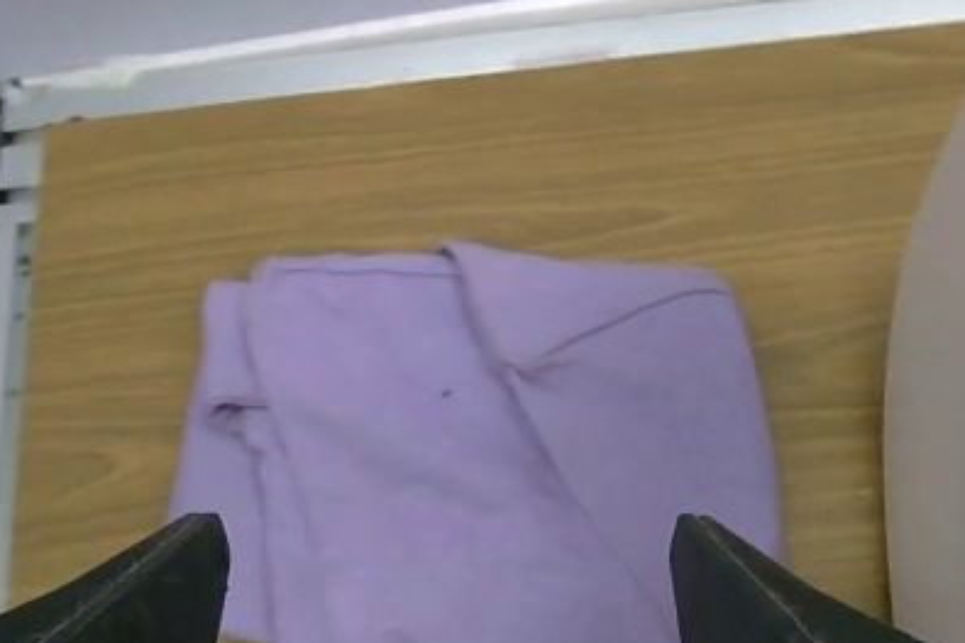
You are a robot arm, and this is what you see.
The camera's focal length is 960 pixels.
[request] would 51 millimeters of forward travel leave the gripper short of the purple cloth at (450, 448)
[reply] Yes
